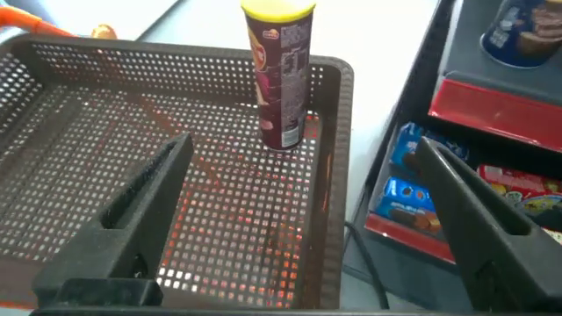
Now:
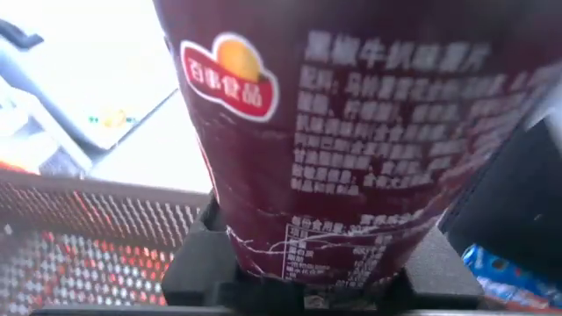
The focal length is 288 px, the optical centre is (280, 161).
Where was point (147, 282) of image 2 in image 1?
[182, 113]
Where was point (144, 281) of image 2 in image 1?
[180, 113]
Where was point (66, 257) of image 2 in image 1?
[122, 102]
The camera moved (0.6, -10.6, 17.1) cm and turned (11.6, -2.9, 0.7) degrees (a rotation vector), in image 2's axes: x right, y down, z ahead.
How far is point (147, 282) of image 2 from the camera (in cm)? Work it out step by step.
In image 1: (182, 113)
Lens distortion: small
Without the rotation = (182, 113) rotated by (-11.6, 2.9, -0.7) degrees = (199, 173)
Shift in y = 173 − 282 = -109 px
Pixels from centre = 173 − 161 = 12 px
Depth = (focal length × move down − pixels from centre × move ahead) ÷ shift = (288 × (-10.6) − 12 × 17.1) ÷ (-109) = (-3052.8 − 205.2) ÷ (-109) = -3258 ÷ (-109) = 29.9 cm
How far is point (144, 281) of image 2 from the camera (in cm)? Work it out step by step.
In image 1: (180, 113)
Lens distortion: small
Without the rotation = (180, 113) rotated by (-11.6, 2.9, -0.7) degrees = (197, 173)
Shift in y = 173 − 281 = -108 px
Pixels from centre = 173 − 161 = 12 px
Depth = (focal length × move down − pixels from centre × move ahead) ÷ shift = (288 × (-10.6) − 12 × 17.1) ÷ (-108) = (-3052.8 − 205.2) ÷ (-108) = -3258 ÷ (-108) = 30.2 cm
